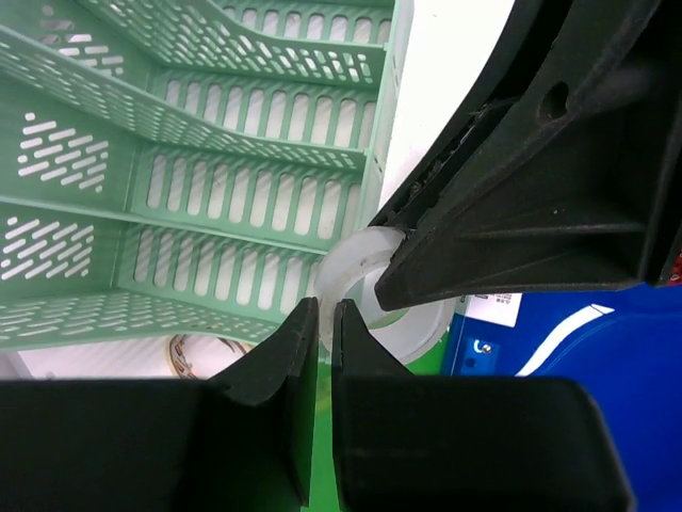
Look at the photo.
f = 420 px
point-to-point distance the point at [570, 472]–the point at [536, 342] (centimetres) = 35.6
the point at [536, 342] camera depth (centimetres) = 35.0
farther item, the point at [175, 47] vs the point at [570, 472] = point at [175, 47]
